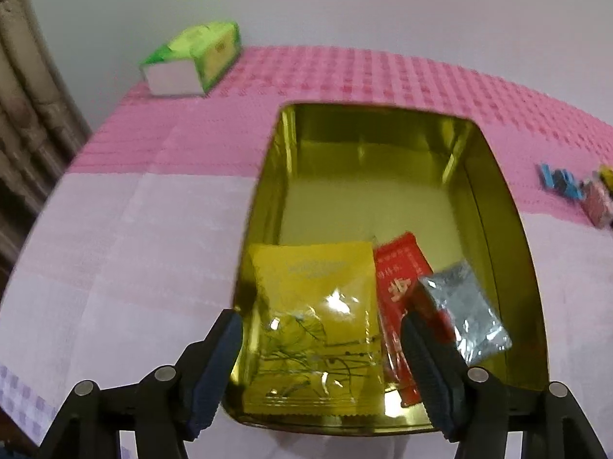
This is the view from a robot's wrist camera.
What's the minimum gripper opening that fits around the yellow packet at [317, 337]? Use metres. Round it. roughly 0.06 metres
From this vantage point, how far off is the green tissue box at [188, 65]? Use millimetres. I'd say 296 millimetres.
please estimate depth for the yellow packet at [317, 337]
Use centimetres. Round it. The camera is 14 centimetres from the yellow packet at [317, 337].
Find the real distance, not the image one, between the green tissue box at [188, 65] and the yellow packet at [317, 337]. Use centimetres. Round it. Best guess: 34 centimetres.
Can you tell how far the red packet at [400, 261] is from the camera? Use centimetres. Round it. It's roughly 20 centimetres from the lens.
